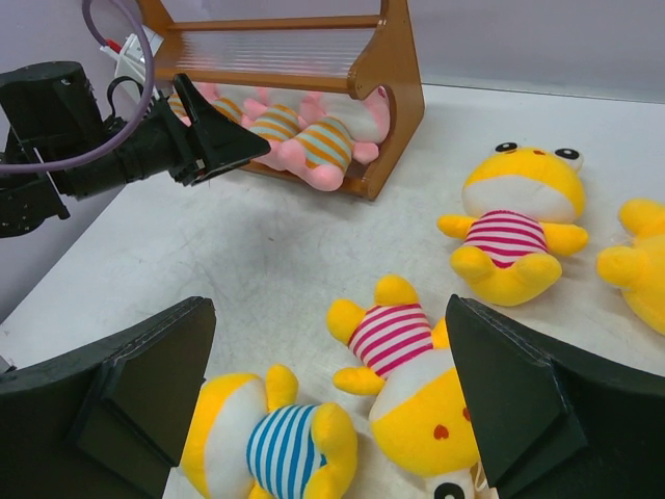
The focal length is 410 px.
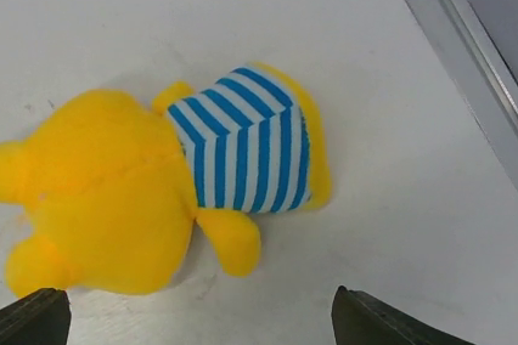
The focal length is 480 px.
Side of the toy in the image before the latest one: right.
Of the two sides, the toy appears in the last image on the left.
